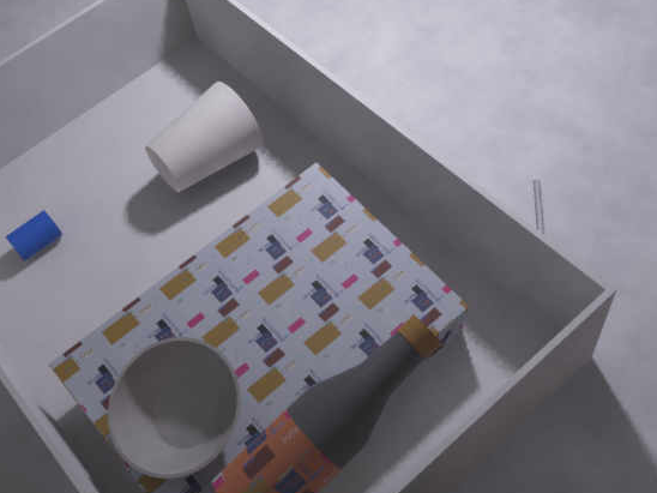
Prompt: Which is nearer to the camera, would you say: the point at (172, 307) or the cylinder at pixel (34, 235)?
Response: The point at (172, 307).

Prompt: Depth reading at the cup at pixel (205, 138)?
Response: Approximately 84.2 centimeters.

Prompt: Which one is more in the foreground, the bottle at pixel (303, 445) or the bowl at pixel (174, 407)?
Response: The bottle.

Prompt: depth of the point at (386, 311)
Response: Approximately 72.5 centimeters.

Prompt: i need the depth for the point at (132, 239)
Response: Approximately 86.8 centimeters.

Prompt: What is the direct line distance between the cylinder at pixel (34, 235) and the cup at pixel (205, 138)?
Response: Approximately 20.1 centimeters.

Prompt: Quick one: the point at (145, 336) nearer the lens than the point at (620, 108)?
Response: Yes.

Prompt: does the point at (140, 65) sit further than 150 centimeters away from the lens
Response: No.

